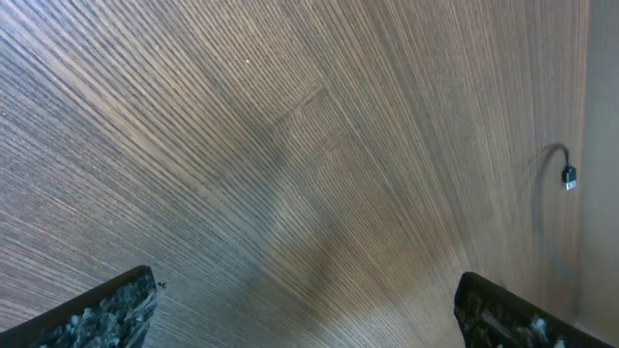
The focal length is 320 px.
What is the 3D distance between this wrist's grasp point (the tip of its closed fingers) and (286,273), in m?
0.129

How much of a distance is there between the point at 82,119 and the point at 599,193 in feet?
2.020

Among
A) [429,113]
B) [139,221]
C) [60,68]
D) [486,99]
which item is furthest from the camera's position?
[486,99]

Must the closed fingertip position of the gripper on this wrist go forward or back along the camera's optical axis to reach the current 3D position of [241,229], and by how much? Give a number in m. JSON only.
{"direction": "forward", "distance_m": 0.093}

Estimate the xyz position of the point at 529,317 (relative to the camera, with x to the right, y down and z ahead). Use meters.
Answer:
(0.047, 0.030, 0.066)

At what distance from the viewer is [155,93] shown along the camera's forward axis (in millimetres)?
141

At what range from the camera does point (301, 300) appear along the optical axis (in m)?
0.236

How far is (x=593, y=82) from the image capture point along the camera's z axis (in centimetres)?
35.1

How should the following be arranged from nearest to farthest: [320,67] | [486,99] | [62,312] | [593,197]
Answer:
[62,312] < [320,67] < [486,99] < [593,197]

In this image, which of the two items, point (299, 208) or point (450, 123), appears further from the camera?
point (450, 123)

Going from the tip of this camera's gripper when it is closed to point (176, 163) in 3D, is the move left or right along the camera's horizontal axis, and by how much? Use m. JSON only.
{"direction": "left", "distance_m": 0.066}

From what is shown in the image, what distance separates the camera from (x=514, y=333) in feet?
0.229

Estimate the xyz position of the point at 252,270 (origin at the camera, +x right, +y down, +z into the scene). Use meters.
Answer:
(-0.037, 0.062, 0.203)

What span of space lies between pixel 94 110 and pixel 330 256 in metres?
0.173

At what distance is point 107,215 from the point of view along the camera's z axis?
14.8cm

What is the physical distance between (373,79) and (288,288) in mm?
155

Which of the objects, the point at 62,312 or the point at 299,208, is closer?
the point at 62,312

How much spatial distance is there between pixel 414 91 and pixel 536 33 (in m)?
0.148

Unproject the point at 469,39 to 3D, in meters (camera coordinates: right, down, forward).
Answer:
(0.119, -0.101, 0.231)

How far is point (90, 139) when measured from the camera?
13.4 cm

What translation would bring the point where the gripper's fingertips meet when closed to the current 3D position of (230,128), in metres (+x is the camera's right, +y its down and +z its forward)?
(-0.041, -0.058, 0.069)

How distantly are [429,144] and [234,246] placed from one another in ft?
0.550

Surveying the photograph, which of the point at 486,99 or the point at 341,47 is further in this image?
the point at 486,99

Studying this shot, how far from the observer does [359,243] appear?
247mm

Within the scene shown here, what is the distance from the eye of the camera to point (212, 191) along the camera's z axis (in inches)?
6.73

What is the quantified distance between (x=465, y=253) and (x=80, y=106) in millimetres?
361

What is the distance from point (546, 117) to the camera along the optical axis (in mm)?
331
